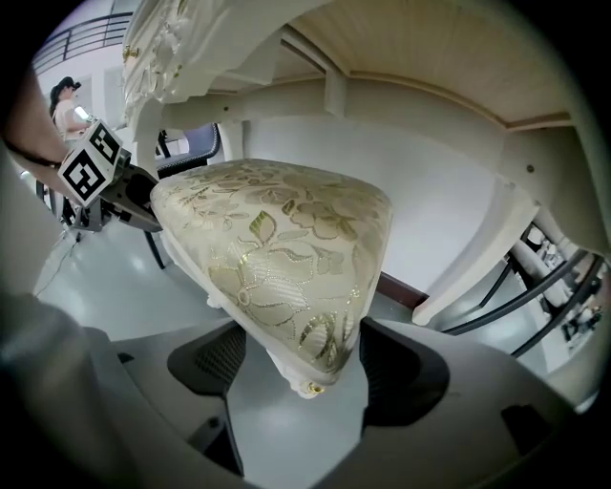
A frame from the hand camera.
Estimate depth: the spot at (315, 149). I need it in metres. 0.403 metres
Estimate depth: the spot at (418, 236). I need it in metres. 0.361 metres
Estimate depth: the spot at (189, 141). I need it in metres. 0.542 metres
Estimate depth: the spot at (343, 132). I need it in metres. 0.333 metres
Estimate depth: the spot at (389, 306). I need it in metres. 0.481 metres
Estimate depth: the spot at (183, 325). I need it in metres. 0.343 metres
